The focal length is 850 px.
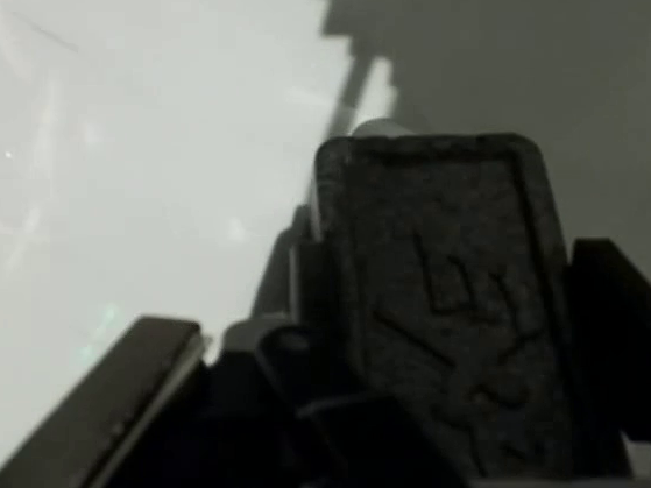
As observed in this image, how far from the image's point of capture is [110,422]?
103 mm

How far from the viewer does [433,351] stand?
14.7 centimetres

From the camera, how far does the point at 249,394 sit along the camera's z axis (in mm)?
121

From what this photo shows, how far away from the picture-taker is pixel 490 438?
13.9 centimetres

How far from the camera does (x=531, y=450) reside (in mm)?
139

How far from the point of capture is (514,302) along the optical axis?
0.152 meters

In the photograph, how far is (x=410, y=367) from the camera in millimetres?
145
